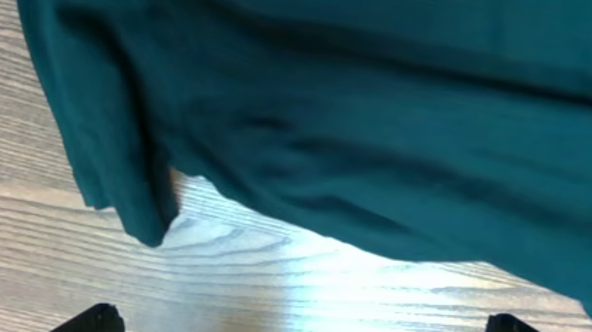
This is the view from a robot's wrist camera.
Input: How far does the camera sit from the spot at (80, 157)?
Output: I'd estimate 26.4 centimeters.
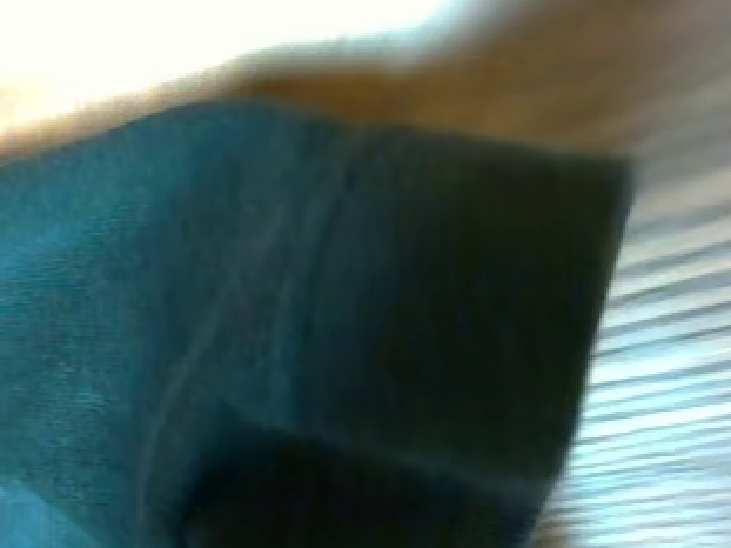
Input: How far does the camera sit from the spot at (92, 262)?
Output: I'd estimate 9.3 centimeters.
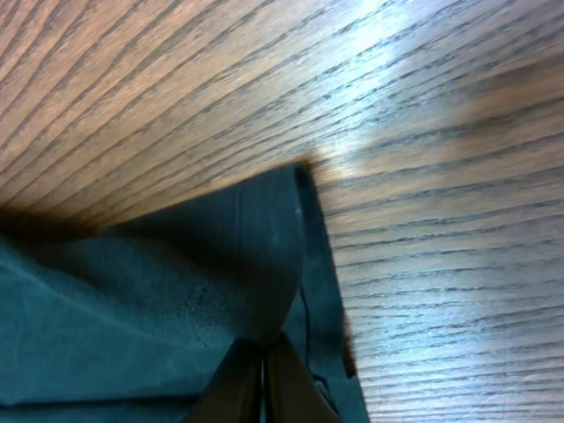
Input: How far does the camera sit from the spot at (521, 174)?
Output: I'd estimate 10.9 centimeters.
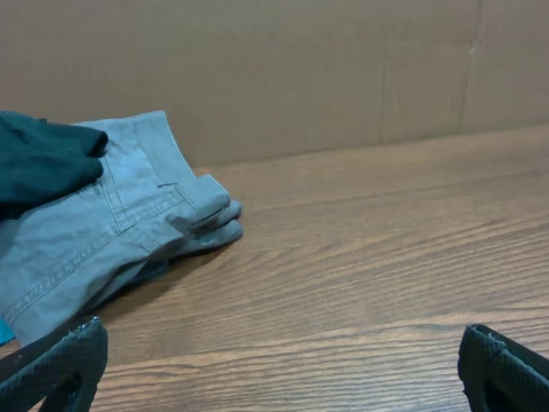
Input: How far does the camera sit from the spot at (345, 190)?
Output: I'd estimate 50.2 centimeters.
